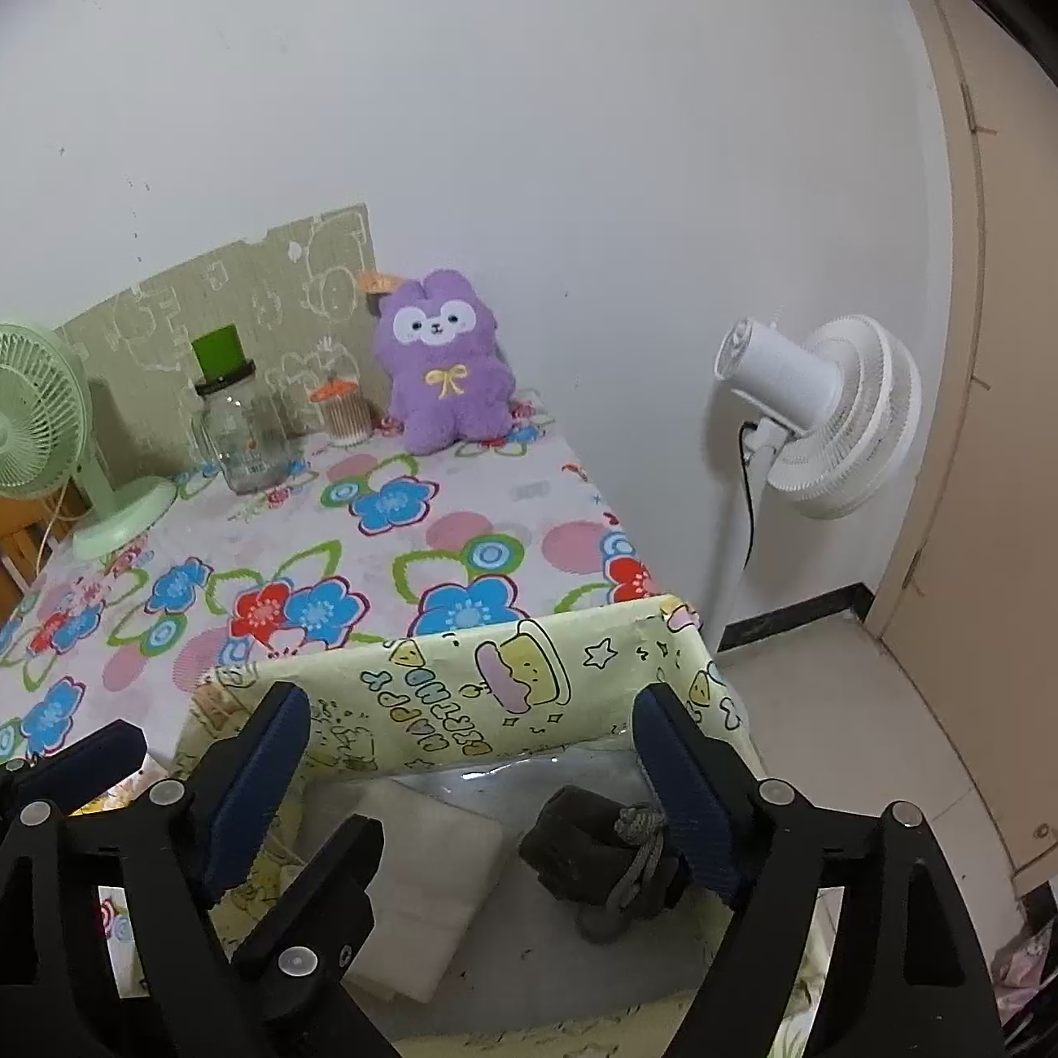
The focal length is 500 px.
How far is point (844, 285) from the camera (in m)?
0.561
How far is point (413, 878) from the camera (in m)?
0.170
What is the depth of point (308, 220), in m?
0.477
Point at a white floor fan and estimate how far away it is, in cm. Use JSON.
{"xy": [837, 398], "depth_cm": 46.6}
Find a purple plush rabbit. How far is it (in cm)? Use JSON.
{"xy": [435, 336], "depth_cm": 49.1}
